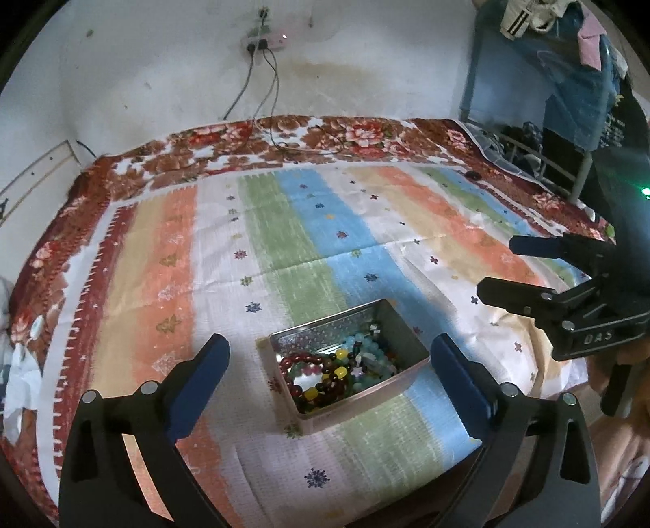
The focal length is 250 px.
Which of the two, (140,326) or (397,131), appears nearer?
(140,326)

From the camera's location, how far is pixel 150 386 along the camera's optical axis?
65 millimetres

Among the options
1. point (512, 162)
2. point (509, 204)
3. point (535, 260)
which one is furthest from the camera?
point (512, 162)

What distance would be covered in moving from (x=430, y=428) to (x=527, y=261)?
0.469 metres

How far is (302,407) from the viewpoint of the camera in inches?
9.13

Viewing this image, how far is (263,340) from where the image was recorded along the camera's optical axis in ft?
0.986

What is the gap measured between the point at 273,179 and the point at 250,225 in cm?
22.9

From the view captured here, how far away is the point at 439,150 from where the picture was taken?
103.8 cm

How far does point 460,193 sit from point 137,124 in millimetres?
1332

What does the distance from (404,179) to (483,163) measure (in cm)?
66.5

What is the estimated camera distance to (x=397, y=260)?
1.433ft

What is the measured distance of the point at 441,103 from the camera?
1129 millimetres

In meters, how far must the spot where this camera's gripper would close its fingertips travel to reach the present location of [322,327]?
0.137

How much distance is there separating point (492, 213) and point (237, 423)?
809 mm

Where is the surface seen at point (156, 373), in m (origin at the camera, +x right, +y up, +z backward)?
(-0.214, -0.130, -0.234)

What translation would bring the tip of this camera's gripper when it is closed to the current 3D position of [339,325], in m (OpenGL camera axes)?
(0.011, -0.029, -0.144)

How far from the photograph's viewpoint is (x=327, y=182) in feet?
2.144

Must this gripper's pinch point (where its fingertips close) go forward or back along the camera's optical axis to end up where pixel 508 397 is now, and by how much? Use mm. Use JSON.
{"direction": "back", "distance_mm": 72}

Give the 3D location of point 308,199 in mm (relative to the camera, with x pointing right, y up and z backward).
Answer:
(-50, 163, -574)

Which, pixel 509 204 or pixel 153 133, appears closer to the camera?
pixel 509 204

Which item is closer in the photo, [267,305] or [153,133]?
[267,305]

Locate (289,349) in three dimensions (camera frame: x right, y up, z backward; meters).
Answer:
(-0.044, -0.090, -0.264)

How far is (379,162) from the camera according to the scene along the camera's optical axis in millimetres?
830

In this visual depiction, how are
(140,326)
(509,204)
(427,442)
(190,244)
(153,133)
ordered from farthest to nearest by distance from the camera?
1. (153,133)
2. (509,204)
3. (190,244)
4. (140,326)
5. (427,442)

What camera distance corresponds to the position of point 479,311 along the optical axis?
0.353 m

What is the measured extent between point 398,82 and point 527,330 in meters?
1.257

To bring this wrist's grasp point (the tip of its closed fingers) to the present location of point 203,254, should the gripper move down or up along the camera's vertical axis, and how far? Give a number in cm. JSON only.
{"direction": "up", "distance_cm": 6.0}
